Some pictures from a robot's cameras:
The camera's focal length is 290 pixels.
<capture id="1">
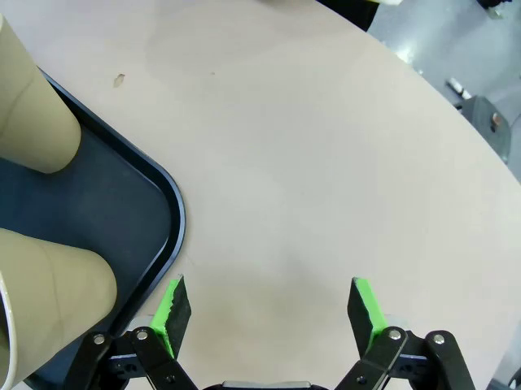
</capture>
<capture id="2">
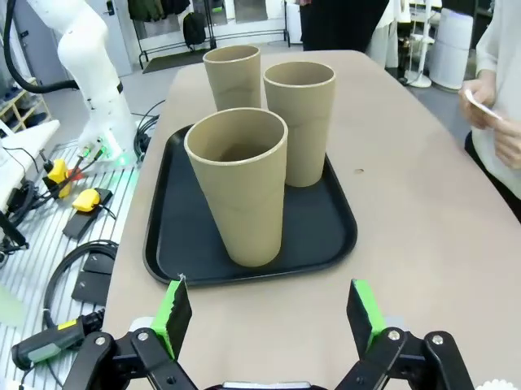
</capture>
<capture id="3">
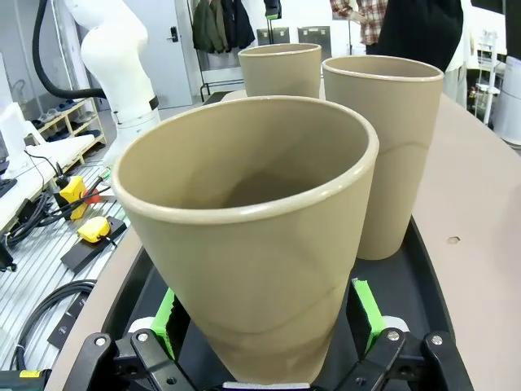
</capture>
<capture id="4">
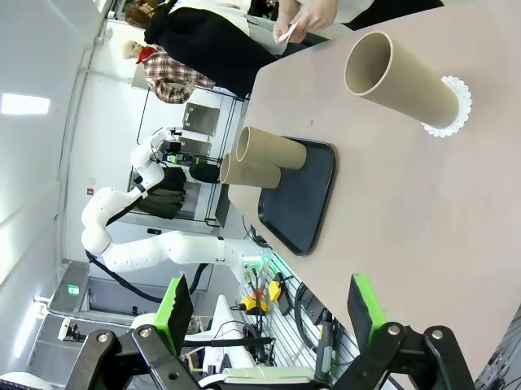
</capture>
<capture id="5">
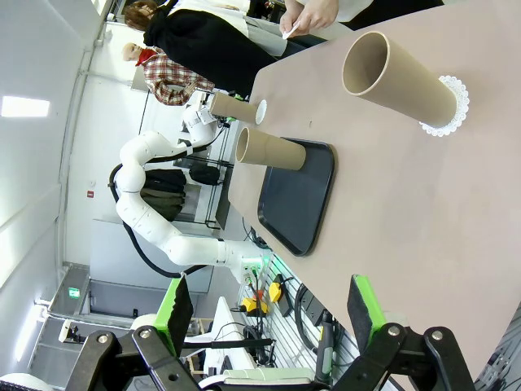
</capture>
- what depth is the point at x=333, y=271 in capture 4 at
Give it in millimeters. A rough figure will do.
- 555 mm.
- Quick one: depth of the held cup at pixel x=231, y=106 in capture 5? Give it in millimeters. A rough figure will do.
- 1039 mm.
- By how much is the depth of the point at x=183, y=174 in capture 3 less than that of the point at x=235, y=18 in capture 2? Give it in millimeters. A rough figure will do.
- 3285 mm.
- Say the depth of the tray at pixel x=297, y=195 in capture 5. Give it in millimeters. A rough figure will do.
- 727 mm.
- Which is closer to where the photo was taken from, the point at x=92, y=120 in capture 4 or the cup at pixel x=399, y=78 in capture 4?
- The cup at pixel x=399, y=78 in capture 4.
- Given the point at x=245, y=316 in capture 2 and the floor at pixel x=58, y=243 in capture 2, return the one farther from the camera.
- The floor at pixel x=58, y=243 in capture 2.
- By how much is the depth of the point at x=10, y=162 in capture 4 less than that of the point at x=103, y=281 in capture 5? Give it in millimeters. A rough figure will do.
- 1983 mm.
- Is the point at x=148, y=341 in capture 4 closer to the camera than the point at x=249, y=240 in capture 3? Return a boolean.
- False
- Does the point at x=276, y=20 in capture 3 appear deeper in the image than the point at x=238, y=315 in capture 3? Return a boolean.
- True
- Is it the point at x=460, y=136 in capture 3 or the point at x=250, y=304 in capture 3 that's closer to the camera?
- The point at x=250, y=304 in capture 3.
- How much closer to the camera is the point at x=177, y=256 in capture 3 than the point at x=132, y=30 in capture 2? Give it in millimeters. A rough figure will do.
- 3177 mm.
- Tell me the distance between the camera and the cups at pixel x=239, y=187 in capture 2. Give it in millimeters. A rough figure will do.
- 227 mm.
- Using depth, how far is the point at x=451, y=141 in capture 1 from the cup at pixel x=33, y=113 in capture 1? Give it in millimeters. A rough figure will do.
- 415 mm.
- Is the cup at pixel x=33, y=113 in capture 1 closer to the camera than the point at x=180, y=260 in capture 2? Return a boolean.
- True
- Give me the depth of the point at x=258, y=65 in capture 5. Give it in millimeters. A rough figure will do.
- 1870 mm.
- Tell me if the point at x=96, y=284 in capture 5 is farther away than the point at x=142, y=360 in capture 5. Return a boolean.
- True
